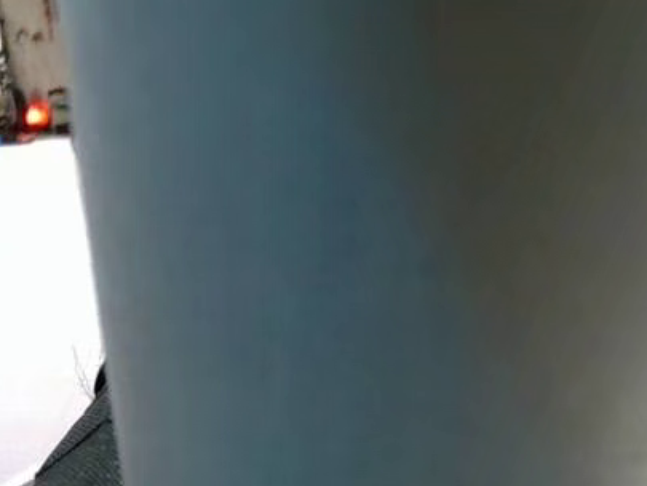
Can you tell how far the spot at pixel (339, 61) is from the camera? Give it in centimetres. No need to be exact. Just the number.
4

Checking: how far is the spot at pixel (123, 237) from my camera right now? Give it in centimetres. No need to be exact. Just the number.
5

Range to the leg at pixel (379, 262)? Give it in centimetres. No need to be exact. Just the number.
5

Range to the spot at pixel (270, 207)? Give it in centimetres. No need to be exact. Just the number.
5

